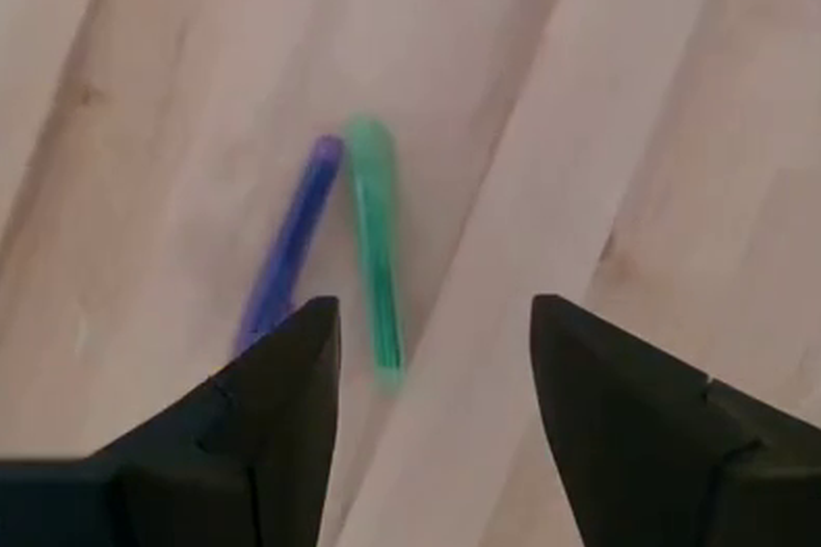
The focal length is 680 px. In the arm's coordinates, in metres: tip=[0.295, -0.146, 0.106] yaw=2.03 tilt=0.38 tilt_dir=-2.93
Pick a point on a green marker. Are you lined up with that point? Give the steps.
Green marker: pixel (375, 250)
Where the gripper would land: (379, 279)
Offset right in the image ~ -0.002 m
Offset up in the image ~ 0.010 m
Image right, in the arm's axes = (cos(yaw), sin(yaw)) = (cos(2.03), sin(2.03)) = (-0.443, 0.896)
Image up, in the arm's axes = (-sin(yaw), cos(yaw)) = (-0.896, -0.443)
Move = offset right * image right + offset up * image up = -0.002 * (-0.443, 0.896) + 0.010 * (-0.896, -0.443) = (-0.008, -0.006) m
New position = tip + move = (0.295, -0.146) + (-0.008, -0.006) = (0.287, -0.152) m
Length of the move = sqrt((-0.008)**2 + (-0.006)**2) = 0.010 m
Lined up (within 0.02 m)? 0.010 < 0.02, so yes
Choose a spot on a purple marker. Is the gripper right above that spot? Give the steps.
Purple marker: pixel (287, 240)
Where the gripper would land: (379, 279)
Offset right in the image ~ -0.030 m
Offset up in the image ~ 0.012 m
Image right, in the arm's axes = (cos(yaw), sin(yaw)) = (cos(2.03), sin(2.03)) = (-0.443, 0.896)
Image up, in the arm's axes = (-sin(yaw), cos(yaw)) = (-0.896, -0.443)
Move = offset right * image right + offset up * image up = -0.030 * (-0.443, 0.896) + 0.012 * (-0.896, -0.443) = (0.003, -0.032) m
New position = tip + move = (0.295, -0.146) + (0.003, -0.032) = (0.298, -0.178) m
Length of the move = sqrt(0.003**2 + (-0.032)**2) = 0.032 m
Lined up (within 0.02 m)? 0.032 >= 0.02, so no
